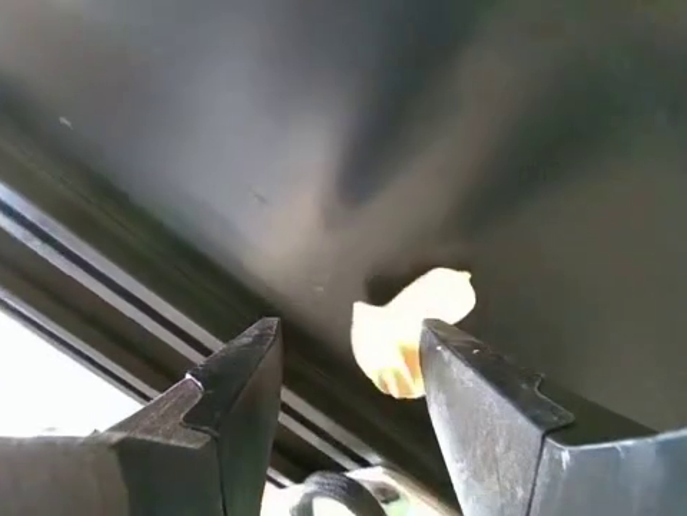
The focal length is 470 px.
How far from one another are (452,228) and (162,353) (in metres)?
0.09

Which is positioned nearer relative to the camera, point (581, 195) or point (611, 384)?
point (581, 195)

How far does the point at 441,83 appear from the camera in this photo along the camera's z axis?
8.7cm

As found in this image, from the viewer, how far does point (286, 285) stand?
0.428 ft

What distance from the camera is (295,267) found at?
125mm

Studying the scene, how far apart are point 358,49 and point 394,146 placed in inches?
0.81

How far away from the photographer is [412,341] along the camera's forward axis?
11.8 centimetres

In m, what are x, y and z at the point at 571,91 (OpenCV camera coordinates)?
(0.039, -0.029, 0.083)

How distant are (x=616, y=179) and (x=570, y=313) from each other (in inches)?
1.41

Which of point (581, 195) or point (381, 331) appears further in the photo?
point (381, 331)

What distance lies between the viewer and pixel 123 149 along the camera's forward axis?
0.385 ft

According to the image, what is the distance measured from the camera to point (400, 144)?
9.7 centimetres

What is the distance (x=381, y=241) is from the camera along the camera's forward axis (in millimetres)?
114

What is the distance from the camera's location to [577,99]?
0.08m

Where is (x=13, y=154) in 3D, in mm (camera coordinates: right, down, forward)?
(-86, -27, 114)

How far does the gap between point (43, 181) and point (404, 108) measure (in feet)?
0.31

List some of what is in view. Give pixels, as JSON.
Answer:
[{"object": "cream-white bulb", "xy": [411, 331]}]
